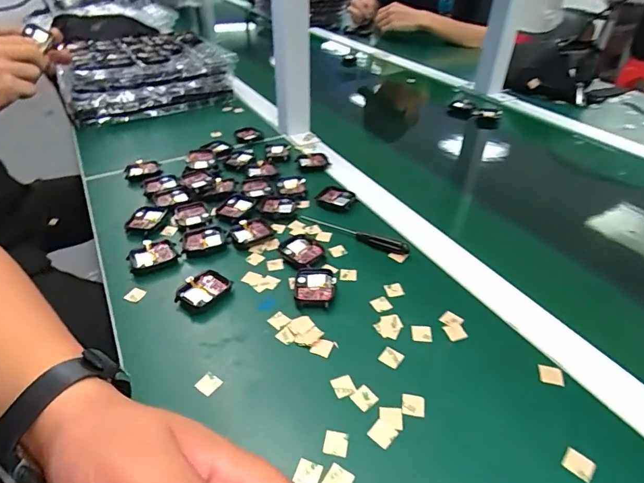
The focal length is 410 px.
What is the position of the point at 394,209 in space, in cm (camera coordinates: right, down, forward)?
(9.0, -4.0, 51.1)

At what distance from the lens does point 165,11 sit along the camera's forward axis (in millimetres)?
1189

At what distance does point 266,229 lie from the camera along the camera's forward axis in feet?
1.48

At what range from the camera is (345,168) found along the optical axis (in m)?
0.58

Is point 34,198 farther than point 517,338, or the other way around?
point 34,198

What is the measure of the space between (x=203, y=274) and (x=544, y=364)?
304 millimetres

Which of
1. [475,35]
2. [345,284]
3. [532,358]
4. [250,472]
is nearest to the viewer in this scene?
[250,472]

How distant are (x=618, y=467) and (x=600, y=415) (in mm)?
35

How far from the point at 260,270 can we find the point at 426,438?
0.21 m

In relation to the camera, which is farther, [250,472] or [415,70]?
[415,70]

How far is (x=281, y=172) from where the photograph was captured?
56.9 centimetres

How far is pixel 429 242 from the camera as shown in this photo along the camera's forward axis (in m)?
0.46

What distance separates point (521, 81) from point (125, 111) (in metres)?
0.78

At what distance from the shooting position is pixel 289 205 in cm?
49.1

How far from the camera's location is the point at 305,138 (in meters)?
0.66

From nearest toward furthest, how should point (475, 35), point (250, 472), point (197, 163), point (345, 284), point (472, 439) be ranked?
point (250, 472), point (472, 439), point (345, 284), point (197, 163), point (475, 35)

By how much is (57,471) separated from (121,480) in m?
0.04

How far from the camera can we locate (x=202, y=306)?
0.36 m

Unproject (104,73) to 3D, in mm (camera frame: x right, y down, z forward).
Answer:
(-365, -281, 687)

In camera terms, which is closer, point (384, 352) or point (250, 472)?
point (250, 472)

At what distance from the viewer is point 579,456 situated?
0.870 ft

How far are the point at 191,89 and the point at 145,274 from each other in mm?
471

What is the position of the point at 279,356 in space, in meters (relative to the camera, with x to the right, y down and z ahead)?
(-0.035, 0.093, 0.332)
